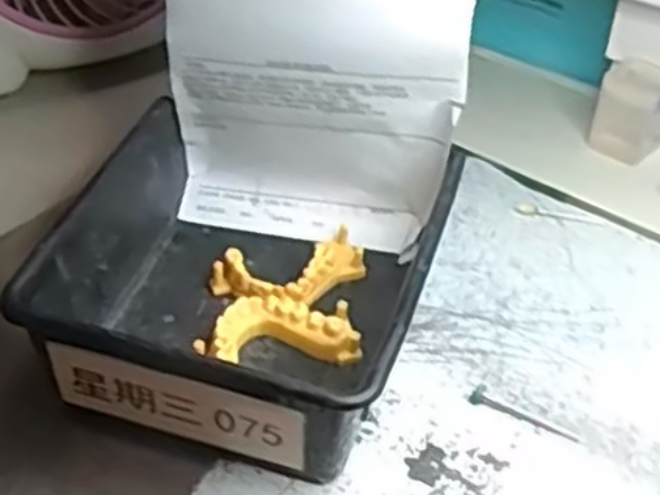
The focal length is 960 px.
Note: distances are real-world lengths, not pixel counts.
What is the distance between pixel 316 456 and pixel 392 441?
0.047 meters

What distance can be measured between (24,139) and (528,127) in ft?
1.039

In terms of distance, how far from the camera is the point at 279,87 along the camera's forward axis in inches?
19.01

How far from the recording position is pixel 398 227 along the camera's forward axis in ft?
1.672

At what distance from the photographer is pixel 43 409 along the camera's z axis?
1.373ft

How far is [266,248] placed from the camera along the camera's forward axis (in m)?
0.521

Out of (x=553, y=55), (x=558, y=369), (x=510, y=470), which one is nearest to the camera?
(x=510, y=470)

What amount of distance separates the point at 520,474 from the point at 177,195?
0.778 feet

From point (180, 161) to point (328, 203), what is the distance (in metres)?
0.084

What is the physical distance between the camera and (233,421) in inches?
15.16

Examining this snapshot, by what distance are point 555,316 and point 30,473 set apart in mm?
263

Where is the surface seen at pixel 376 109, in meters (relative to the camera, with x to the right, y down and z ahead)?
(0.021, -0.067, 0.477)

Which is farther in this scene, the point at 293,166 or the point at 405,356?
the point at 293,166

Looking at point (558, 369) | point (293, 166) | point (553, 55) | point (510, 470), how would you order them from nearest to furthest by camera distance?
point (510, 470)
point (558, 369)
point (293, 166)
point (553, 55)

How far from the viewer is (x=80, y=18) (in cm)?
62.3

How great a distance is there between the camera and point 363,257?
19.46 inches

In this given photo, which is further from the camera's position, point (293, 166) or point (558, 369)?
point (293, 166)

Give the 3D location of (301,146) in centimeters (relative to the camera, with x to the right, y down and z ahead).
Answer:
(-1.6, -5.3, 50.5)

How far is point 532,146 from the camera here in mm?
614

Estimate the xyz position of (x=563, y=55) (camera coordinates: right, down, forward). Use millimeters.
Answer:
(157, -130, 677)

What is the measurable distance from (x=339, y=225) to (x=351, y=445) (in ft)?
0.455

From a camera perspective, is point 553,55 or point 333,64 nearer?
point 333,64

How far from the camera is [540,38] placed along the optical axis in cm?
68.4
